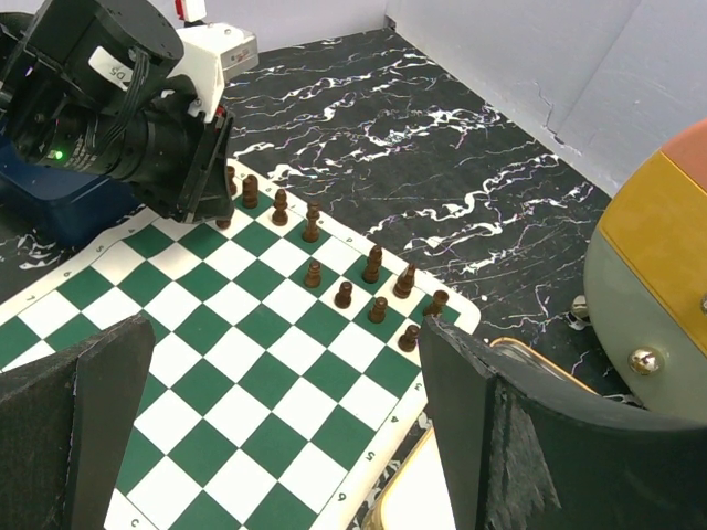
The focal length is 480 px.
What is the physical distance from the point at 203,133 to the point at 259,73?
1.206ft

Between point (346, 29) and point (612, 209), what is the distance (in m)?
0.608

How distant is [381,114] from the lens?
655 mm

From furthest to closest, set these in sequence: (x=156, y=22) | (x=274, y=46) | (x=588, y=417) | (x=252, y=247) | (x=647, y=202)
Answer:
(x=274, y=46), (x=252, y=247), (x=647, y=202), (x=156, y=22), (x=588, y=417)

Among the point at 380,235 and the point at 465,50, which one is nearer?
the point at 380,235

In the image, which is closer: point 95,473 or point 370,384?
point 95,473

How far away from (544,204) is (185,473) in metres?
0.480

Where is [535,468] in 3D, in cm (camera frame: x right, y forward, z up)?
(2.9, 7.8, -3.2)

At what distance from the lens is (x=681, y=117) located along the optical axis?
0.550 meters

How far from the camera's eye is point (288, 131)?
598 mm

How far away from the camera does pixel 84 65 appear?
0.832ft

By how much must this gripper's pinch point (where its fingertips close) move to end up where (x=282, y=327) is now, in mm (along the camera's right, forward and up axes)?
(-41, 269, -36)

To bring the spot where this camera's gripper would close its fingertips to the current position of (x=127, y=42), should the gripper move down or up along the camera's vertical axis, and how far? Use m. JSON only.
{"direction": "up", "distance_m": 0.141}

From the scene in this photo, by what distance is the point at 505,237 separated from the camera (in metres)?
0.536

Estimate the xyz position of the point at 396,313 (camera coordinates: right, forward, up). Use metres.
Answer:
(0.038, 0.447, -0.044)

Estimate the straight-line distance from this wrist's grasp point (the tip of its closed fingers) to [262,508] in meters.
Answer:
0.234

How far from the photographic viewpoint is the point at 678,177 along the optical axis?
353 millimetres

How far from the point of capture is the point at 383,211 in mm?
533

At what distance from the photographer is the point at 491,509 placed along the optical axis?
96mm

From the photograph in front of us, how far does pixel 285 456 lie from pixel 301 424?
0.027 metres

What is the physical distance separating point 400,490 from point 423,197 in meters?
0.325

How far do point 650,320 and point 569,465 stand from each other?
0.373m

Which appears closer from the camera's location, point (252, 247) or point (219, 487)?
point (219, 487)

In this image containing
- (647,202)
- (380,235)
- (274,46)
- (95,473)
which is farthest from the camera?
(274,46)

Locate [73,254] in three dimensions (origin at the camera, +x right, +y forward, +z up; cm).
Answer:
(-26.6, 43.1, 1.0)

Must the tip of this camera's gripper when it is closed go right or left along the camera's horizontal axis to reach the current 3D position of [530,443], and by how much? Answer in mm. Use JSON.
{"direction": "right", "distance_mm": 51}

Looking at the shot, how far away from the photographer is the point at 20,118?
0.880ft
